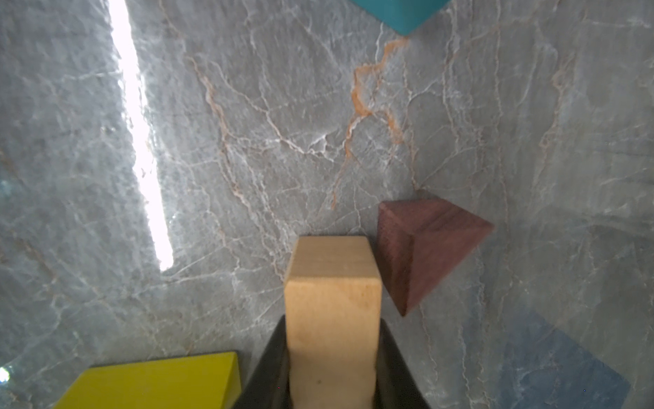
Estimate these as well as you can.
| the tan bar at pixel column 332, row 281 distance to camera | 70 millimeters |
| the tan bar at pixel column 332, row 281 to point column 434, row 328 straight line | 86 millimeters |
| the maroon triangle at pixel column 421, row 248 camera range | 74 millimeters |
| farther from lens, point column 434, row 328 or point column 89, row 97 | point column 434, row 328 |
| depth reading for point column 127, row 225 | 86 millimeters |
